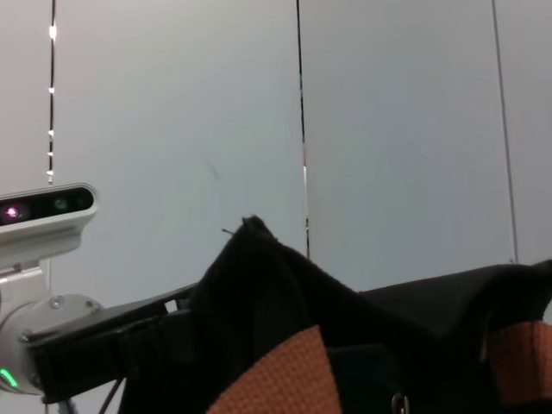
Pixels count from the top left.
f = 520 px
How far away from the viewer does the point at (x=56, y=166) sit (centimeters)? -> 70.1 centimeters
Of the point at (x=473, y=52) and the point at (x=51, y=157), which lies nearer to the camera? -> the point at (x=473, y=52)
Could you work out the distance between the point at (x=207, y=134) and the point at (x=51, y=157) (centimeters)? -> 20.7 centimeters
Based on this photo, what's the distance between the point at (x=337, y=78) and the point at (x=309, y=216) (centimeters)? -> 19.6 centimeters
Looking at this photo, what's the depth of the point at (x=337, y=78) (centimeters)? -> 71.1 centimeters
Is it more than 120 centimeters from the camera to the point at (x=309, y=216)? Write 1 for yes and 0 for no. -> 0
